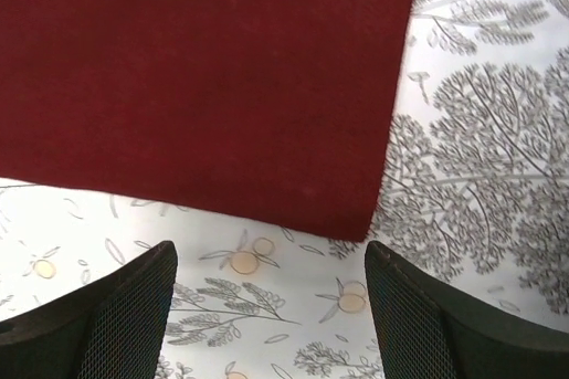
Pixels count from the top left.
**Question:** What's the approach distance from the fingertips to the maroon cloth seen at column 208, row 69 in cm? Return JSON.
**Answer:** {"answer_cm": 5.4}

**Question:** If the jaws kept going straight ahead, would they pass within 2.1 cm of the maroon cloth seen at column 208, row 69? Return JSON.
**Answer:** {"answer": false}

